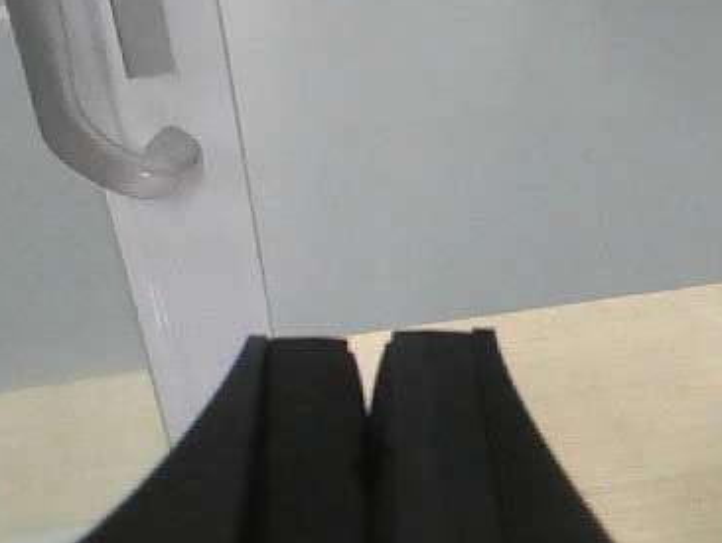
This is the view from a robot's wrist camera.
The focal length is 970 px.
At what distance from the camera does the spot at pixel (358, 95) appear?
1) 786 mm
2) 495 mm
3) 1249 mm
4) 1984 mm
4
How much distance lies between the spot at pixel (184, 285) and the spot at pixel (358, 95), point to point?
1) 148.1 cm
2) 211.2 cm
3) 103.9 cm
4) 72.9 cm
1
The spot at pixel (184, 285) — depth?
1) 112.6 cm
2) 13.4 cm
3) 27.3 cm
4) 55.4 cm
4
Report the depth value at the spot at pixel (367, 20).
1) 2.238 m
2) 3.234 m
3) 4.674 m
1
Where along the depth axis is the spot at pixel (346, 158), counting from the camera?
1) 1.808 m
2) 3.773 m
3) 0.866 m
1
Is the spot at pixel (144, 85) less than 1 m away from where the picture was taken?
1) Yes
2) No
1
